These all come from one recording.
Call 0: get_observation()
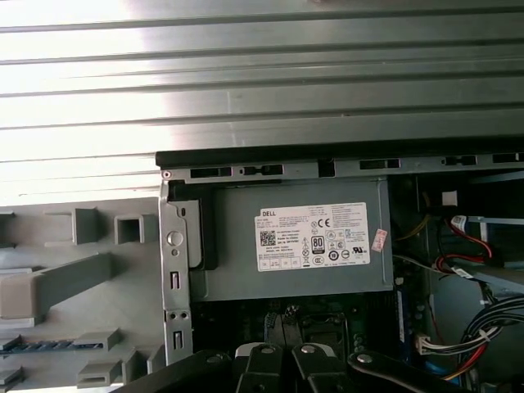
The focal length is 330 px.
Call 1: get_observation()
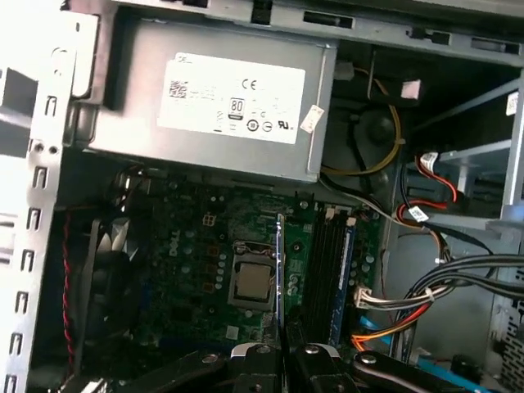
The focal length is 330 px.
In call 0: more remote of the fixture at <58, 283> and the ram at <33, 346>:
The ram
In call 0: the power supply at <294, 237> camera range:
22.2 centimetres
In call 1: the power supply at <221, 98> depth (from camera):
18.2 centimetres
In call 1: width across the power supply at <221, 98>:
8.0 centimetres
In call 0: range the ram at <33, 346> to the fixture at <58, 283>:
15.5 centimetres
